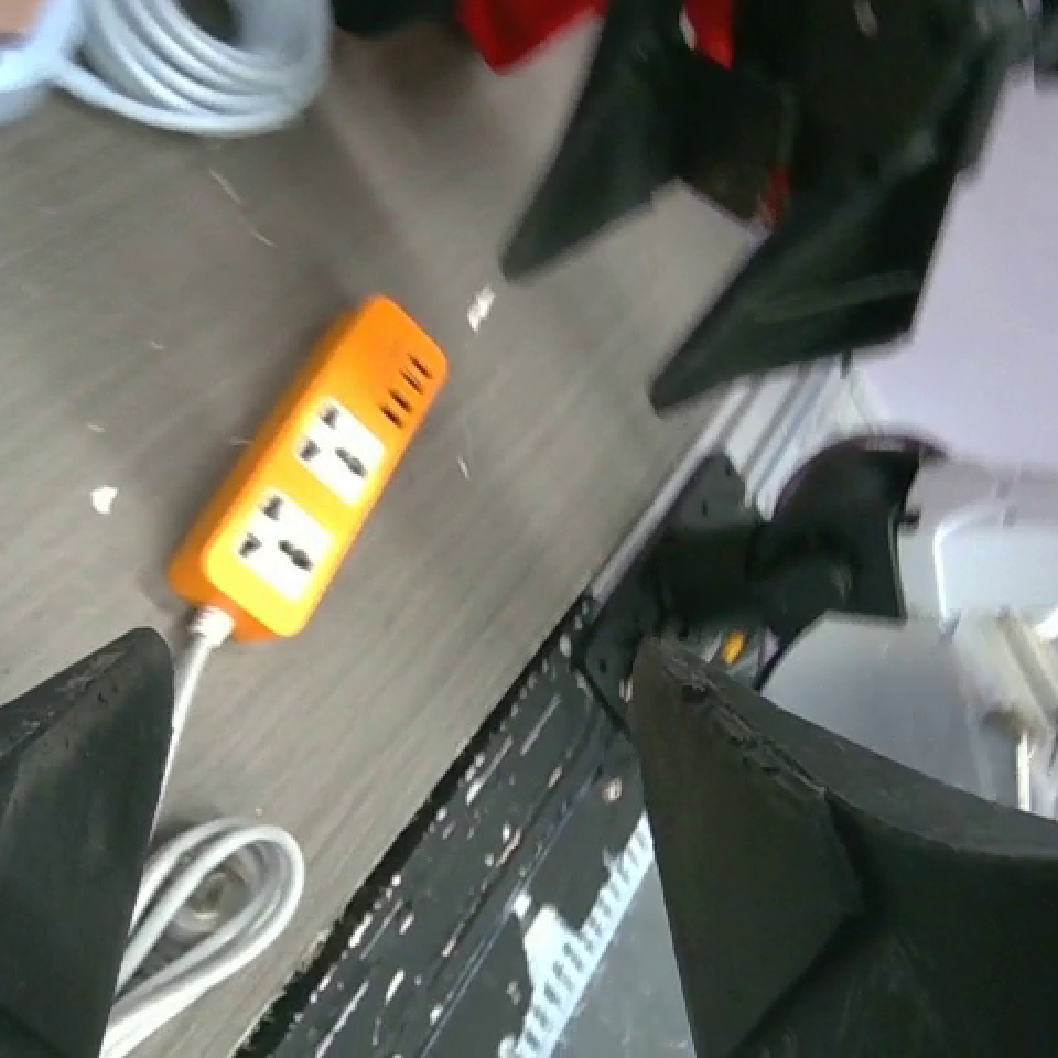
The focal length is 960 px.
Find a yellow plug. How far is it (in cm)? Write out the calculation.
Position in the image: (267, 541)
Edges: (259, 433), (372, 510)
Span in the image = sqrt((372 - 259)^2 + (510 - 433)^2) = 137 px
Physical span: about 5.6 cm
Distance = focal length * physical span / span in the image = 960 * 5.6 / 137 = 39.2 cm
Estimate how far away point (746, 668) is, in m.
0.588
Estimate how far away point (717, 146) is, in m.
0.315
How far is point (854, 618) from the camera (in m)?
0.457
